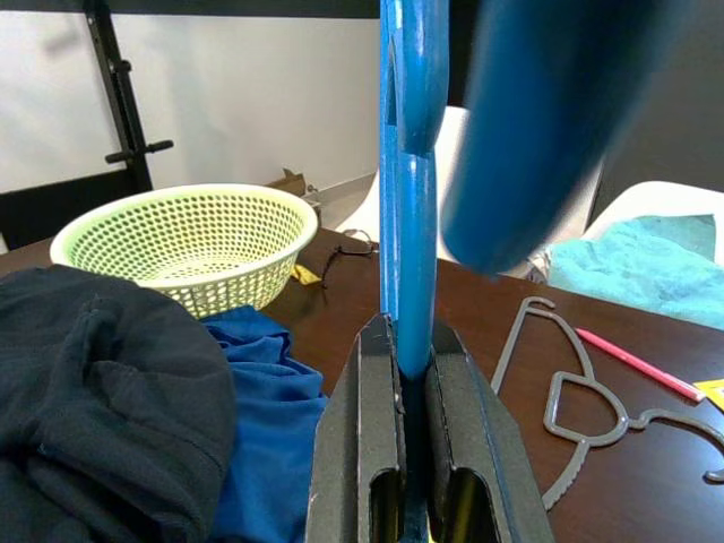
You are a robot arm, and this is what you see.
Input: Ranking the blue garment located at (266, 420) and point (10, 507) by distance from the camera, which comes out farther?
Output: blue garment located at (266, 420)
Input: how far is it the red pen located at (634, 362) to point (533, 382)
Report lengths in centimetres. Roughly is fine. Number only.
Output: 11
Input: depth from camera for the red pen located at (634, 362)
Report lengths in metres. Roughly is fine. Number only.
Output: 0.43
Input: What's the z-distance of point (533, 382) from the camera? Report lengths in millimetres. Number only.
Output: 409
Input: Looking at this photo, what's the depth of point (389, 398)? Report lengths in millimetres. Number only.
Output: 74
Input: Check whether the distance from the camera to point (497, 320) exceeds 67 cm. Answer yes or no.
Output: no
